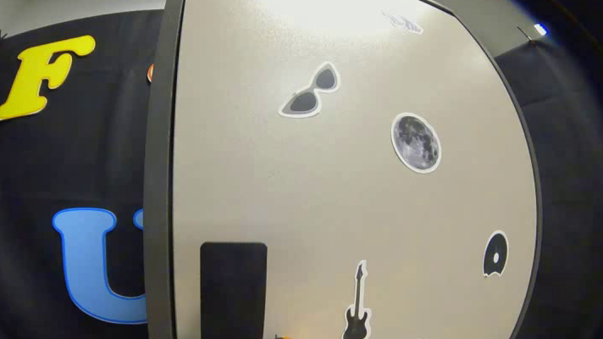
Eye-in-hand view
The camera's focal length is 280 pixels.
- the surface at (67, 318) range from camera (centimetres): 30.2
- line length the surface at (127, 80) to the surface at (32, 51) (centimetres): 33.2
- the surface at (130, 281) observed depth (centimetres): 40.2
- depth reading for the surface at (106, 289) (centimetres): 37.1
- depth separation the surface at (32, 270) to the surface at (32, 51) (centimetres): 9.4
